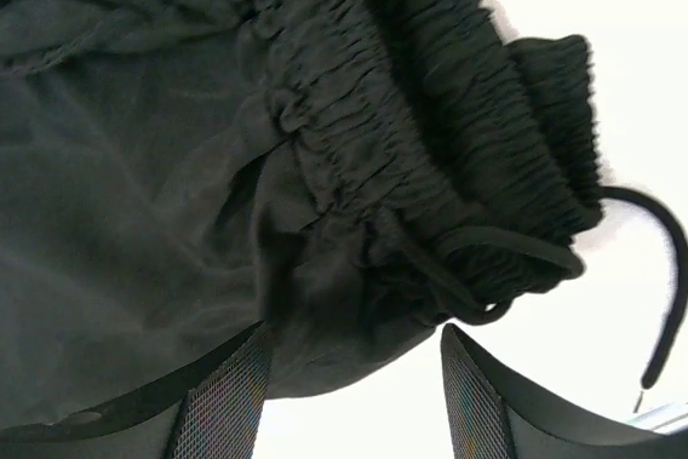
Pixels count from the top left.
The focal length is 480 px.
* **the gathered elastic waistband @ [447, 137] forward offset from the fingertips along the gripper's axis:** 3.8cm
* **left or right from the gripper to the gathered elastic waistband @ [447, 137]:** right
